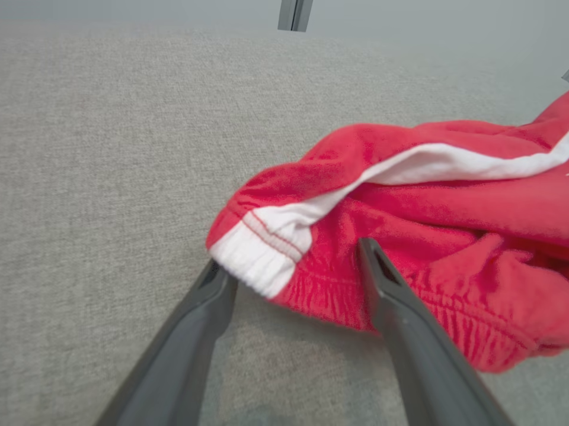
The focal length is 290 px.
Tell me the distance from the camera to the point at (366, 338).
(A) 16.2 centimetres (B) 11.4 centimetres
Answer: (B)
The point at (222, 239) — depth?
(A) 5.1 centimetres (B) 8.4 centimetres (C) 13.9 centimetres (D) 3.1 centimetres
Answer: (B)
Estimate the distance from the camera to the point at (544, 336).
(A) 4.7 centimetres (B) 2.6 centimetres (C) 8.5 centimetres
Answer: (C)
